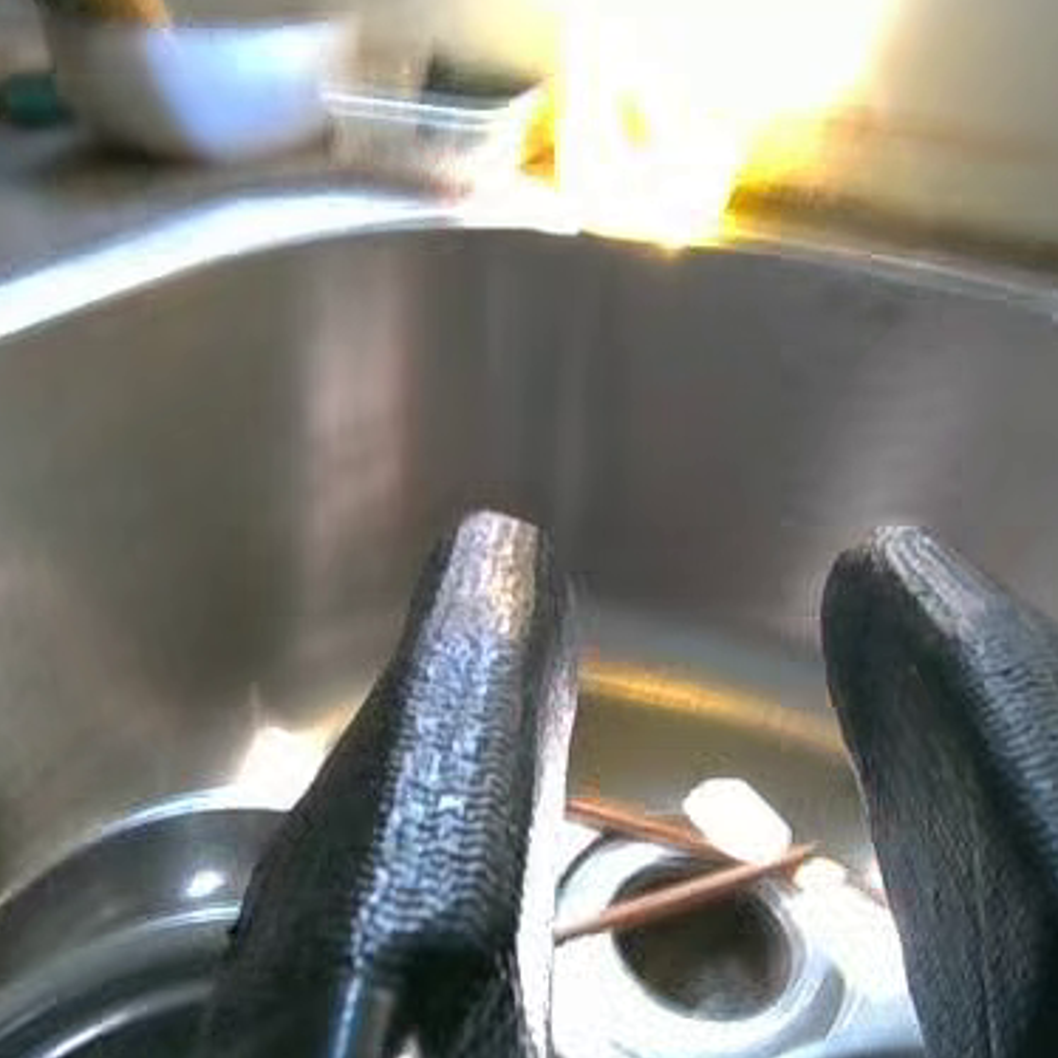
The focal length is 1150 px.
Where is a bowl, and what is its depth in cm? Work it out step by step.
Location: (176, 91)
Edges: (59, 86), (325, 91)
Size in pixels = √((325 − 59)² + (91 − 86)²) = 266 px
Physical size ≈ 11.2 cm
Distance = focal length × physical size ÷ size in pixels = 1150 × 11.2 ÷ 266 = 48.4 cm
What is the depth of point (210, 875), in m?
0.339
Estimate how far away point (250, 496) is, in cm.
42.3
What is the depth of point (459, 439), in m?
0.470
